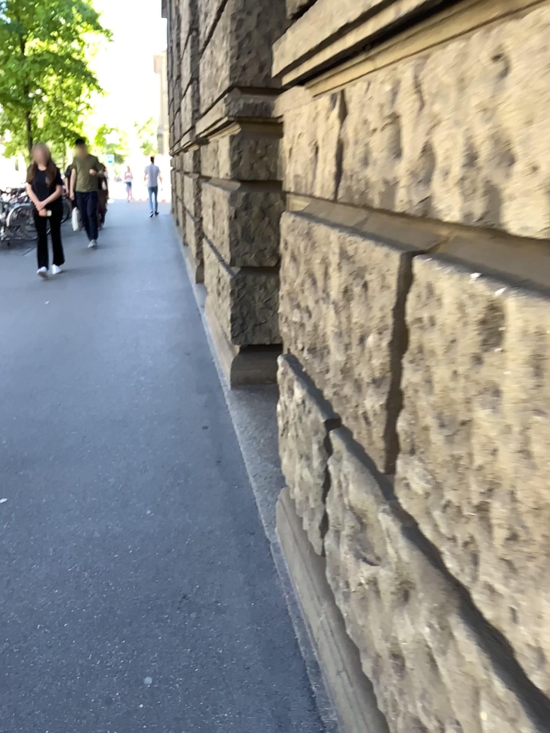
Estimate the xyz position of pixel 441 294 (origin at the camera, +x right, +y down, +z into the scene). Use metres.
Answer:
(0.25, -0.10, 0.91)

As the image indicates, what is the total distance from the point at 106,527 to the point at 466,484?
194cm

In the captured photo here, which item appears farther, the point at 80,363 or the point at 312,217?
the point at 80,363

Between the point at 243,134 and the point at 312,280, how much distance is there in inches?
92.2

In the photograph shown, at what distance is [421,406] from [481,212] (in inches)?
13.4

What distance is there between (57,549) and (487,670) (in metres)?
1.88

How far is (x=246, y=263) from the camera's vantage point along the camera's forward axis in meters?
3.87

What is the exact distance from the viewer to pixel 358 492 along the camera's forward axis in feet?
4.54

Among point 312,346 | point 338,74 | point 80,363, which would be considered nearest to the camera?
point 338,74

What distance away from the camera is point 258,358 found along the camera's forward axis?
400cm

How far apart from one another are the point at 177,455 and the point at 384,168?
2263mm

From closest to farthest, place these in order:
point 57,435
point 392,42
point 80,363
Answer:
point 392,42 → point 57,435 → point 80,363

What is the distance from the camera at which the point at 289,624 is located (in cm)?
196

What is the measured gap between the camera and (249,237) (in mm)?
3795

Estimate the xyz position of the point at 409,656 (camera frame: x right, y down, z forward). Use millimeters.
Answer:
(244, 534, 1124)

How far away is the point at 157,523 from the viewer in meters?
2.51

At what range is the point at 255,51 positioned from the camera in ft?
11.3

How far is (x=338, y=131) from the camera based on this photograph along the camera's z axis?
1419 millimetres

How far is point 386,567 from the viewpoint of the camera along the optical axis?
1229 millimetres

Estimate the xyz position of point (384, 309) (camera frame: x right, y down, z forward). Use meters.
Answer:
(0.21, -0.11, 1.17)

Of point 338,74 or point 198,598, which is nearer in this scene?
point 338,74

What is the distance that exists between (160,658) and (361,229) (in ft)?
4.46

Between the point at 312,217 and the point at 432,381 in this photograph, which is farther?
the point at 312,217
